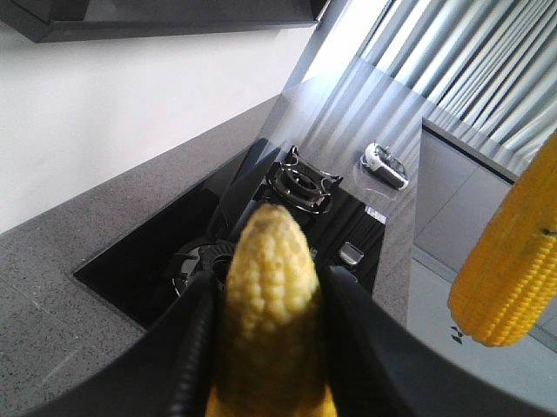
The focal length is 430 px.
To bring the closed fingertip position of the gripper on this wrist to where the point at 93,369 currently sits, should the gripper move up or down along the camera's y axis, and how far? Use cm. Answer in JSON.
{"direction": "down", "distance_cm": 16.8}

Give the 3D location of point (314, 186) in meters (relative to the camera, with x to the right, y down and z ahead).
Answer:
(0.105, 0.000, 1.006)

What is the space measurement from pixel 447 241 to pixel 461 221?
0.173 metres

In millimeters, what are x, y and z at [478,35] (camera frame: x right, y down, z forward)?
(1385, -1005, 2905)

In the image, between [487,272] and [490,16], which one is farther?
[490,16]

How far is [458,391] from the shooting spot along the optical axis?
0.219ft

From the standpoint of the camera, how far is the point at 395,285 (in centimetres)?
90.3

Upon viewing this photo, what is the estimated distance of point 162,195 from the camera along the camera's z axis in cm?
76.9

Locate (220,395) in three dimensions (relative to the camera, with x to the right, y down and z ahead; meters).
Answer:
(-0.011, 0.049, 0.101)

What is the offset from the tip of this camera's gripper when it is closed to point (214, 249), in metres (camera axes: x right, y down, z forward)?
(-0.085, 0.069, 0.549)

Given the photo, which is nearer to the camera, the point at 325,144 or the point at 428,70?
the point at 325,144

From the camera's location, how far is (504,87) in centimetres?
296.4

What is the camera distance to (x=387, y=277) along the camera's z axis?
2.994 feet

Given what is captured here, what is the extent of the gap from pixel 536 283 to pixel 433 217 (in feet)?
8.807

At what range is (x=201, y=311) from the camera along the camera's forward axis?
0.093 m

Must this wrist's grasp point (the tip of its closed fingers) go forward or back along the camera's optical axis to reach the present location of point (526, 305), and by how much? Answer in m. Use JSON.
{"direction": "forward", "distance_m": 0.142}

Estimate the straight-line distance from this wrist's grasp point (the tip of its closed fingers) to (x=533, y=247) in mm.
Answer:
199

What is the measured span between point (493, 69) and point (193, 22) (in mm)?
2960

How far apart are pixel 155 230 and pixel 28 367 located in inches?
11.08

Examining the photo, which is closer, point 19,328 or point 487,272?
point 487,272

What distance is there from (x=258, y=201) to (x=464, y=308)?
2.096 feet

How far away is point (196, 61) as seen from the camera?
768 millimetres

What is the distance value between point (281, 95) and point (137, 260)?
1.069 meters

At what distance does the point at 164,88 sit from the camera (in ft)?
2.351

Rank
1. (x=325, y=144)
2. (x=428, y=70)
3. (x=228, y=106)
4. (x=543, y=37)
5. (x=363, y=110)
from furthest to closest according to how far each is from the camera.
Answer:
(x=428, y=70), (x=543, y=37), (x=363, y=110), (x=325, y=144), (x=228, y=106)

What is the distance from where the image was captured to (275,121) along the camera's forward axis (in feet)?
4.367

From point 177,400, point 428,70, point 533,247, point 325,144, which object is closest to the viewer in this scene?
point 177,400
